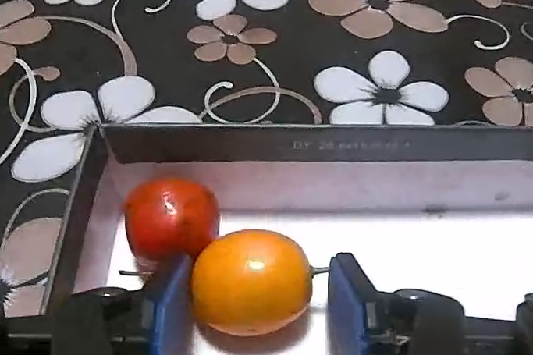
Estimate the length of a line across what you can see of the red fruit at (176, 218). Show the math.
Real size ≈ 2.9 cm
Edge pixels: (125, 224), (219, 213)
Size in the image = √((219 - 125)² + (224 - 213)²) = 95 px
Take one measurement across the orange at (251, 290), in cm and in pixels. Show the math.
Real size ≈ 2.9 cm
Edge pixels: (251, 229), (251, 335)
Size in the image = 335 - 229 = 106 px
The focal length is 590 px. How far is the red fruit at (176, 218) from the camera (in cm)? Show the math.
Distance = focal length × real size / size in the image = 590 × 2.9 / 95 = 18.0 cm
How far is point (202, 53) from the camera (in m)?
0.273
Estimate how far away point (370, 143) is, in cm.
18.5
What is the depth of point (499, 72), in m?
0.271
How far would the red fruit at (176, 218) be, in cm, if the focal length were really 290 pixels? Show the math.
Distance = focal length × real size / size in the image = 290 × 2.9 / 95 = 8.9 cm
